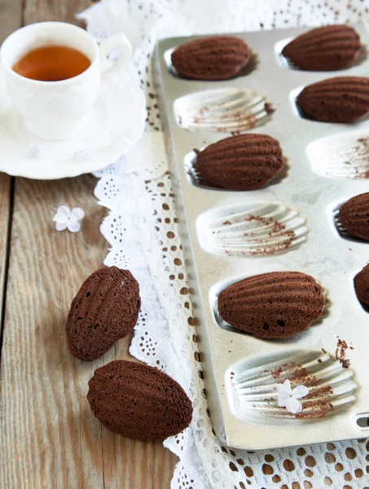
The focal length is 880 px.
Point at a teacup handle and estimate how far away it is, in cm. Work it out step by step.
Pixel: (122, 60)
Edge pixels: (108, 78), (120, 33)
Size in the image = sqrt((120 - 108)^2 + (78 - 33)^2) = 47 px
Physical size: about 3.5 cm
Depth = focal length * physical size / size in the image = 880 * 3.5 / 47 = 65.5 cm
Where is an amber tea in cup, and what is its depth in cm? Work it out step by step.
Pixel: (52, 63)
Edge pixels: (12, 66), (90, 61)
Size in the image = sqrt((90 - 12)^2 + (66 - 61)^2) = 78 px
Physical size: about 5.6 cm
Depth = focal length * physical size / size in the image = 880 * 5.6 / 78 = 63.2 cm
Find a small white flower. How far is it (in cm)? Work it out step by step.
Pixel: (291, 396)
Edge pixels: (282, 384), (300, 411)
Size in the image = sqrt((300 - 282)^2 + (411 - 384)^2) = 32 px
Physical size: about 2.0 cm
Depth = focal length * physical size / size in the image = 880 * 2.0 / 32 = 55.0 cm
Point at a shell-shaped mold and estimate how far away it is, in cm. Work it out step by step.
Pixel: (297, 371)
Edge pixels: (227, 389), (356, 384)
Size in the image = sqrt((356 - 227)^2 + (389 - 384)^2) = 129 px
Physical size: about 8.1 cm
Depth = focal length * physical size / size in the image = 880 * 8.1 / 129 = 55.3 cm
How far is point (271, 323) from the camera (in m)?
0.563
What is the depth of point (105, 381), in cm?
52.7
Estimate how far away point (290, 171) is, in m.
0.647
